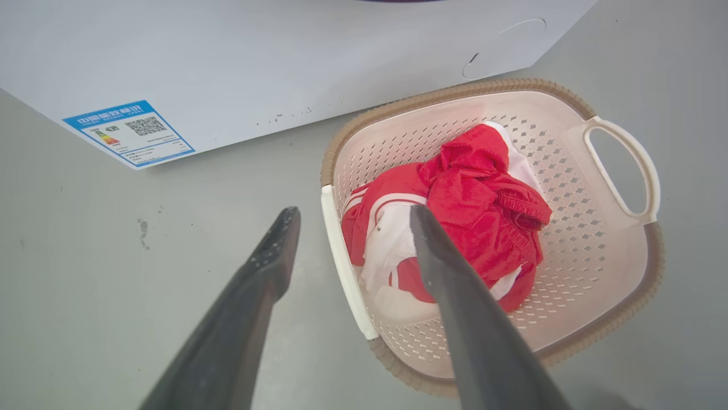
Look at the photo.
The camera depth at the surface at [66, 41] is 17.8 cm.
distance from the surface at [108, 72] to the surface at [66, 41] is roughly 3.6 cm
In this image, the depth of the surface at [548, 263] is roughly 34.7 cm.
In camera coordinates, the surface at [108, 72] has a depth of 21.3 cm.
The surface at [89, 312] lies at roughly 31.8 cm from the camera.
In terms of distance to the camera, between the surface at [410, 73] and the surface at [224, 46] the larger belongs to the surface at [410, 73].
The surface at [314, 306] has a depth from the camera of 34.6 cm.
